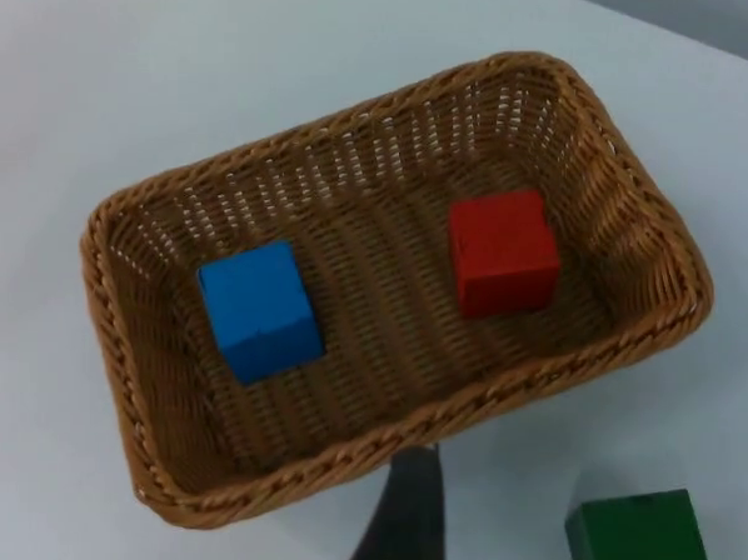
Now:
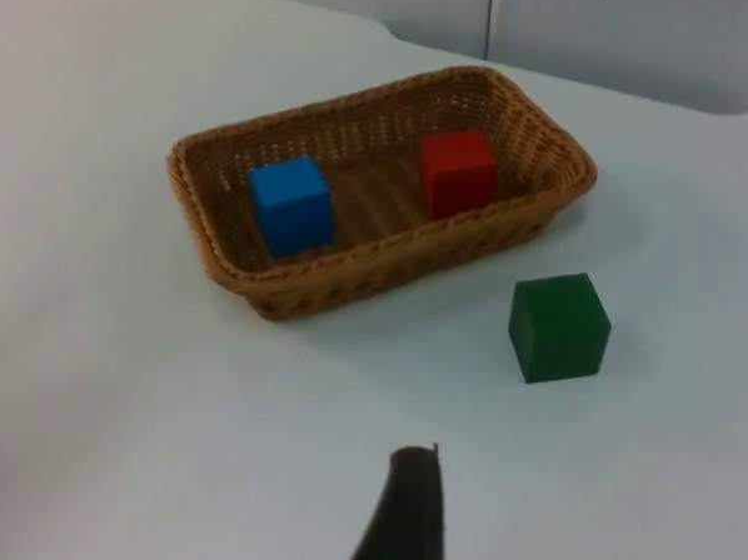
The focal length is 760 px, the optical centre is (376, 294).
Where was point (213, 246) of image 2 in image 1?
[142, 433]
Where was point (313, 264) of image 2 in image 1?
[286, 476]
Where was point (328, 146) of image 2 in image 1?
[317, 186]
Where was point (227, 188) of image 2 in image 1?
[175, 255]
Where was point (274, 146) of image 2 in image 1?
[239, 194]
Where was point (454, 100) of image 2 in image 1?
[502, 103]
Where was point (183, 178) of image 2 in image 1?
[102, 284]
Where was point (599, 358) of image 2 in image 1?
out of view
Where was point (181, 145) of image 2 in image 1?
[101, 218]
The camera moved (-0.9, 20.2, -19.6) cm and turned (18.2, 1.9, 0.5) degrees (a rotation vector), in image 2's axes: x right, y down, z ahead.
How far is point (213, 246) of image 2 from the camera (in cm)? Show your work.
In image 1: (142, 433)
Lens distortion: small
Without the rotation = (142, 433) rotated by (-18.2, -1.9, -0.5) degrees = (86, 714)
Parallax in y = 714 - 246 = 468 px
Pixels from centre = 714 - 294 = 420 px
Depth = (focal length * move down - pixels from centre * move ahead) / parallax = (760 * 20.2 - 420 * (-19.6)) / 468 = (15352 - (-8232)) / 468 = 23584 / 468 = 50.4 cm
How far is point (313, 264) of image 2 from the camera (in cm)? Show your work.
In image 1: (286, 476)
Lens distortion: small
Without the rotation = (286, 476) rotated by (-18.2, -1.9, -0.5) degrees = (248, 766)
Parallax in y = 766 - 264 = 502 px
Pixels from centre = 766 - 294 = 472 px
Depth = (focal length * move down - pixels from centre * move ahead) / parallax = (760 * 20.2 - 472 * (-19.6)) / 502 = (15352 - (-9251.2)) / 502 = 24603.2 / 502 = 49.0 cm
